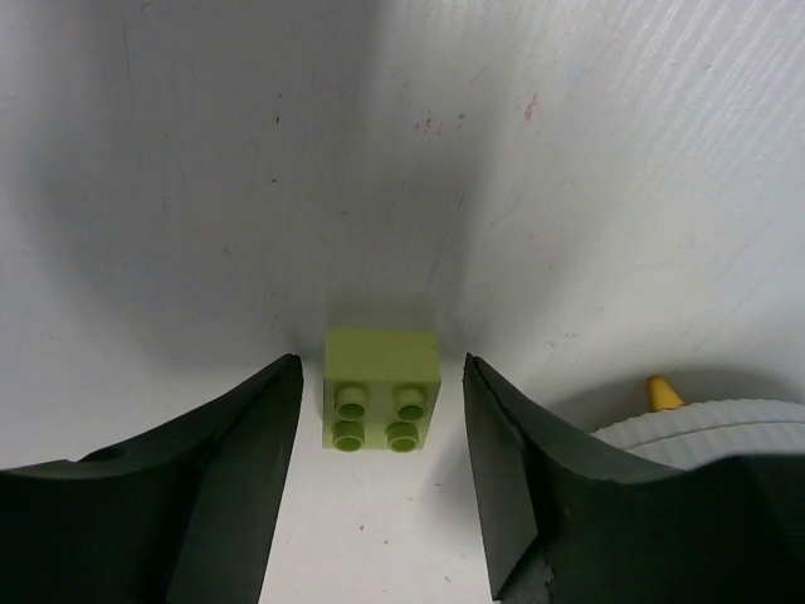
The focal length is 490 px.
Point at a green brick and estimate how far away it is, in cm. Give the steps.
Position in the image: (381, 374)
Opposite edges: (325, 388), (437, 394)
Span in pixels = √((437 − 325)² + (394 − 388)²) = 112 px
Real span ≈ 3.1 cm
Distance from the camera = focal length × real span ÷ span in pixels = 490 × 3.1 ÷ 112 = 13.6 cm
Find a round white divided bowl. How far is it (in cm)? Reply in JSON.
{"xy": [686, 437], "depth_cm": 14.4}
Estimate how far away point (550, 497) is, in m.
0.06
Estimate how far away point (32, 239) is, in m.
0.12
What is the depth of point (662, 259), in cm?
13.3
